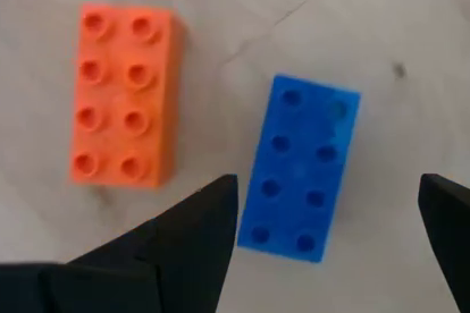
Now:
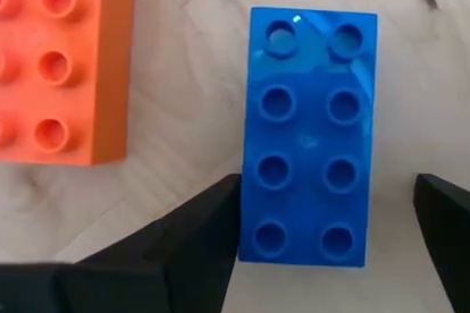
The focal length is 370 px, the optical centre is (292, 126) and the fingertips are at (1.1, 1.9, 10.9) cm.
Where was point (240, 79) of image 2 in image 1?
[258, 121]
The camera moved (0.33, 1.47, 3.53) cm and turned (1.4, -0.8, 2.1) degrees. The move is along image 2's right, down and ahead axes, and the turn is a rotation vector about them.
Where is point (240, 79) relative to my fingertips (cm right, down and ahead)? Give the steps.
In image 1: (258, 121)
Lens distortion: small
Without the rotation = (258, 121) rotated by (-1.4, 0.8, -2.1) degrees = (263, 131)
Shift in y = 131 − 79 = 52 px
Pixels from centre = 131 − 126 = 5 px
Depth = (focal length × move down − pixels from centre × move ahead) ÷ shift = (370 × 1.47 − 5 × 3.53) ÷ 52 = (543.9 − 17.65) ÷ 52 = 526.25 ÷ 52 = 10.1 cm
Right of the camera = (x − centre x) × depth ÷ focal length = (240 − 292) × 10.1 ÷ 370 = -1.4 cm
Down from the camera = (y − centre y) × depth ÷ focal length = (79 − 126) × 10.1 ÷ 370 = -1.3 cm
Offset = (right, down, depth) − fingertips = (-1.4, -1.3, 10.1) − (1.1, 1.9, 10.9) = (-2.5, -3.2, -0.8) cm
Between the fingers? no
